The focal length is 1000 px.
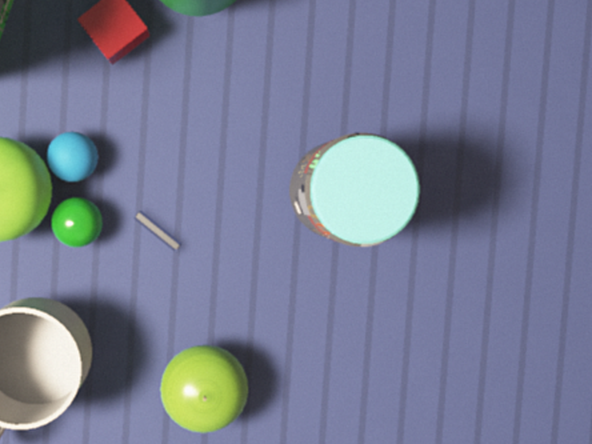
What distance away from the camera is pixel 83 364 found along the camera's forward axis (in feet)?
2.480

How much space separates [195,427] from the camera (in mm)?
773

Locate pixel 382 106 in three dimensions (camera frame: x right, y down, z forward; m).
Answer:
(0.071, -0.096, 0.834)

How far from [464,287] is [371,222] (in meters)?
0.189

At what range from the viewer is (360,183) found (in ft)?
2.252

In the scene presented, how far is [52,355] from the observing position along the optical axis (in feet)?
2.656

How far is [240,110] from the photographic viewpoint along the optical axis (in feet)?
2.698

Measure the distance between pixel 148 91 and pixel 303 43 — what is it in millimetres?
133

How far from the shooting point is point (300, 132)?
0.828 meters

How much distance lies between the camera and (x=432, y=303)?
843 millimetres

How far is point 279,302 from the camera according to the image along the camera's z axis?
2.724ft

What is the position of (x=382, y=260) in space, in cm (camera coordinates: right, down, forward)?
(7.2, 3.2, 83.7)
